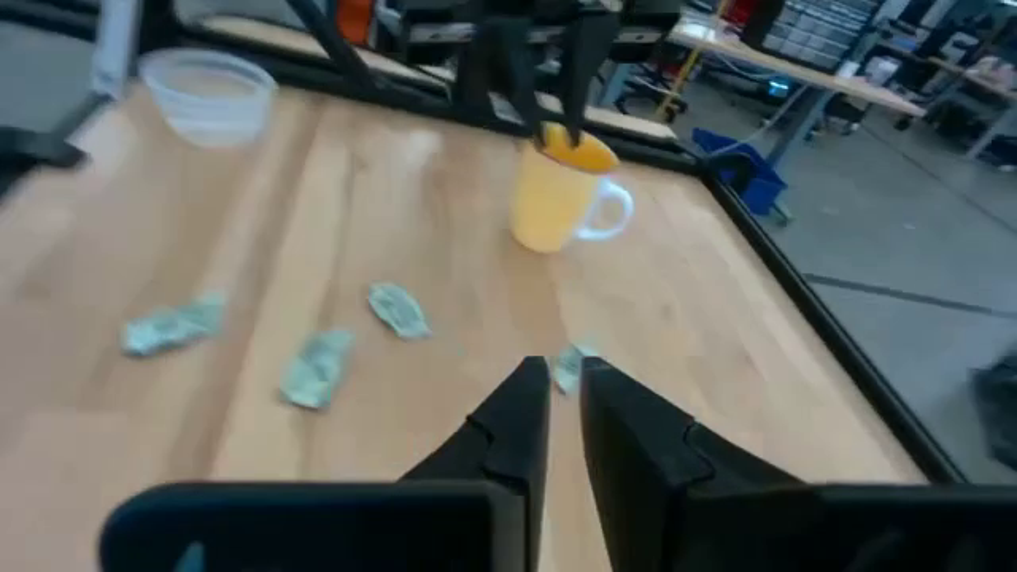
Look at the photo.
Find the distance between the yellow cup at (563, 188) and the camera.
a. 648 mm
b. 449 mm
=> b
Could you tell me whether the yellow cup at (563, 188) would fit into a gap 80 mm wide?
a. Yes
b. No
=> b
